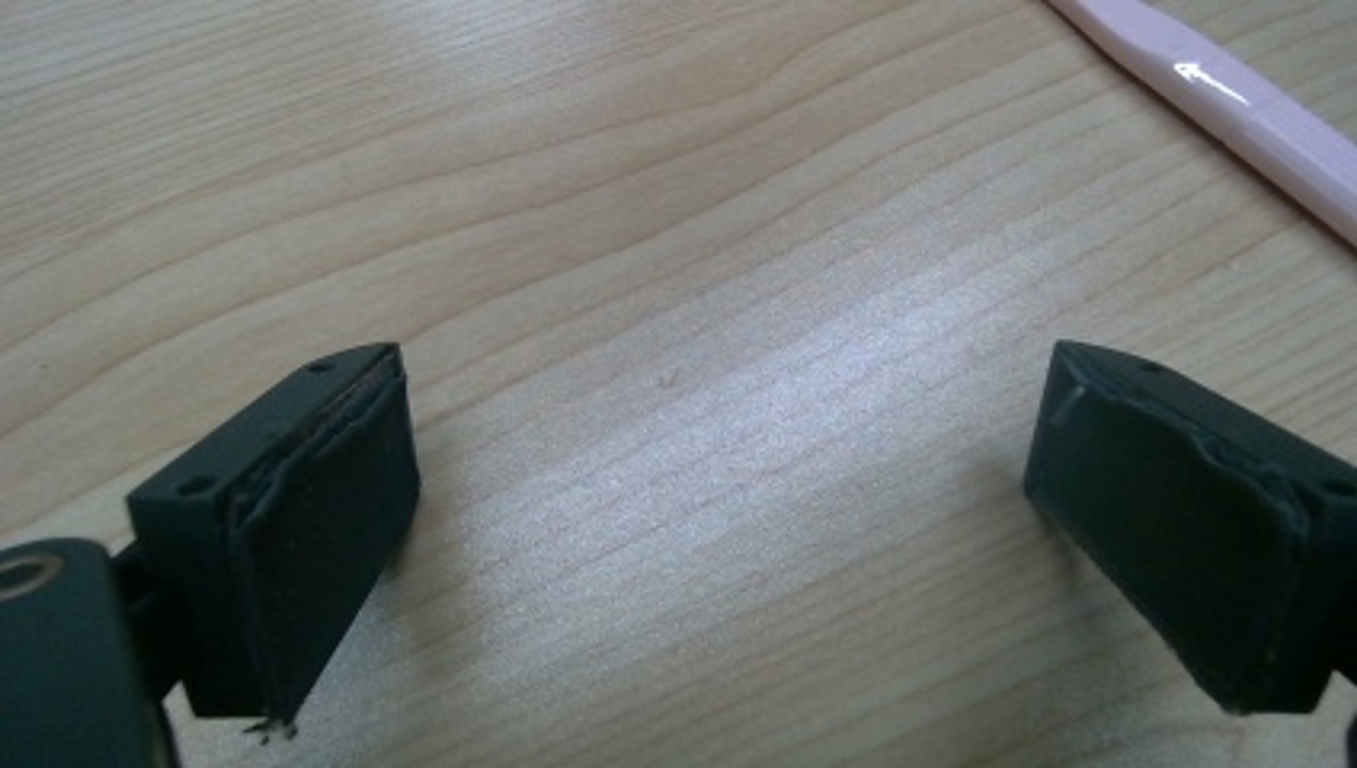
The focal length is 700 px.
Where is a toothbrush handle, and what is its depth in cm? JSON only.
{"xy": [1230, 110], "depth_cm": 13.0}
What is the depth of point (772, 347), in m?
0.111
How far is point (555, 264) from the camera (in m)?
0.117
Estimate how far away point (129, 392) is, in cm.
10.7
